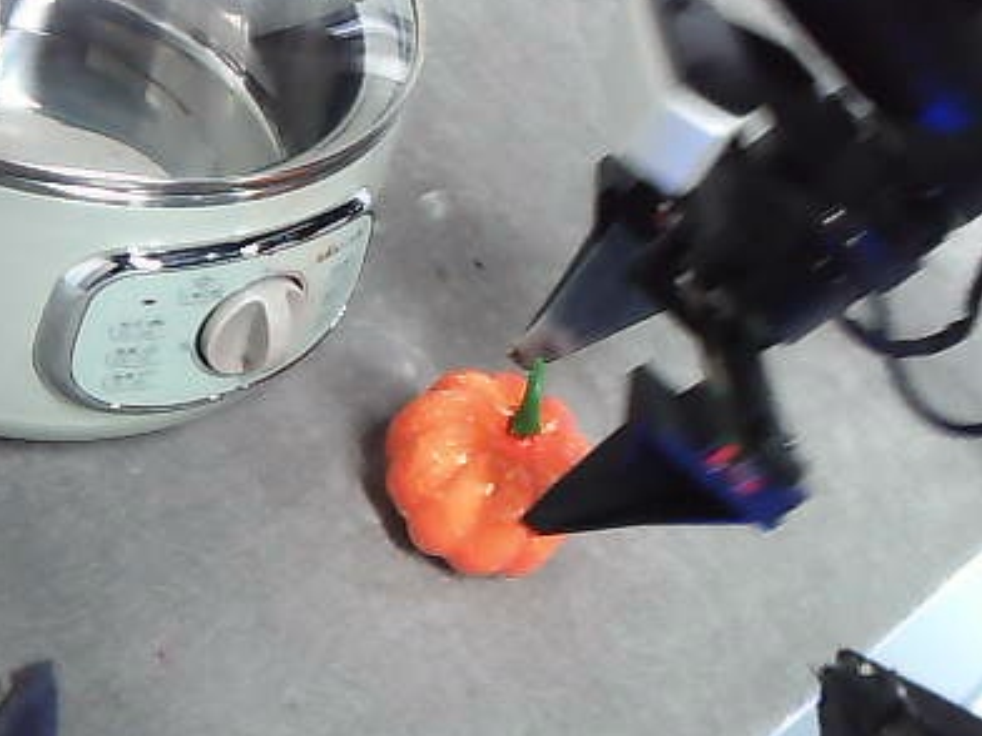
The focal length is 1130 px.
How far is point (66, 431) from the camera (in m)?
0.393
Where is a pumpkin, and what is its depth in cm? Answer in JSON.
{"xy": [482, 471], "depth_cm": 43.0}
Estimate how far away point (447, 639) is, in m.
0.433
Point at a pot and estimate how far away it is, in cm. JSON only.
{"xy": [3, 163], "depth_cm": 29.6}
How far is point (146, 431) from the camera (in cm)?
41.6
